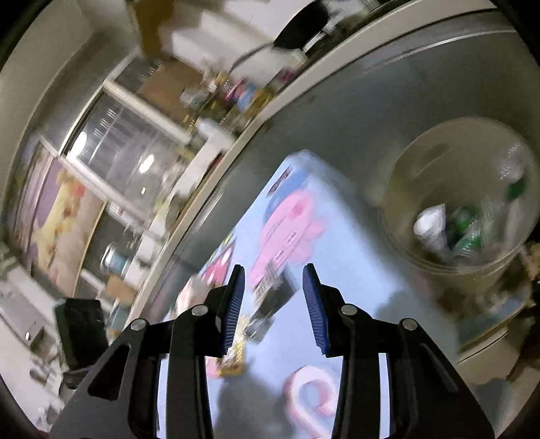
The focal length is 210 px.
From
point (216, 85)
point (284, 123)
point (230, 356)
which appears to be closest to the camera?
point (230, 356)

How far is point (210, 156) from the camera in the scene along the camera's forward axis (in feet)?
4.150

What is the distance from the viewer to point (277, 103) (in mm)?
682

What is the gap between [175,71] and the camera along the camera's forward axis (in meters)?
1.212

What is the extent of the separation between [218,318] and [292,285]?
0.586 ft

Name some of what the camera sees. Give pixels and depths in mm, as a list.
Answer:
- bin [405,176]: 228 mm

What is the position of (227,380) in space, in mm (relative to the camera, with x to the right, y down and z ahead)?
(-62, 232, 230)

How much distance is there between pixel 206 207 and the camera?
2.942ft

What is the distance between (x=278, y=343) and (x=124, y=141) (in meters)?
1.860

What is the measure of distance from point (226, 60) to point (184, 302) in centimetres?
132.3

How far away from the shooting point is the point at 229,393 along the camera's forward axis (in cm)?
21.0

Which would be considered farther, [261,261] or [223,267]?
[223,267]

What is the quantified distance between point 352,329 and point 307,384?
0.464 ft

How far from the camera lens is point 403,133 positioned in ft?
1.363

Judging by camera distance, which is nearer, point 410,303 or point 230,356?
point 410,303

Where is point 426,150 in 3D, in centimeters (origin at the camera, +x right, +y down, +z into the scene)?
(21.5, -9.7, 21.6)

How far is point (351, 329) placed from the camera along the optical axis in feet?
0.212

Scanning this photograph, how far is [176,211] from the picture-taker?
1.158 meters
